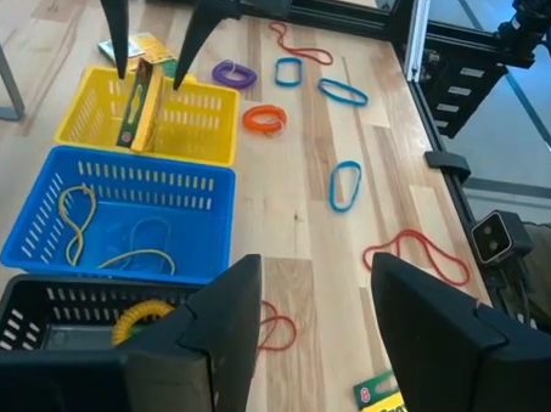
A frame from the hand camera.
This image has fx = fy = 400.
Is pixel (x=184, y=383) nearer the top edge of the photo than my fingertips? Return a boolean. False.
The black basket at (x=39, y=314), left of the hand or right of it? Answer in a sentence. In this image, the black basket at (x=39, y=314) sits on the gripper's left.
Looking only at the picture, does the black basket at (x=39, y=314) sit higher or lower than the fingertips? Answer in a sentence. The black basket at (x=39, y=314) is lower in the picture.
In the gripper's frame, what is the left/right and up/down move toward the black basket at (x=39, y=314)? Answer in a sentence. The in-plane displacement from the gripper axis to the black basket at (x=39, y=314) amounts to 0.186 m to the left and 0.115 m down.
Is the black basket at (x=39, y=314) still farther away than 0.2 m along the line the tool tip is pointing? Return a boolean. False
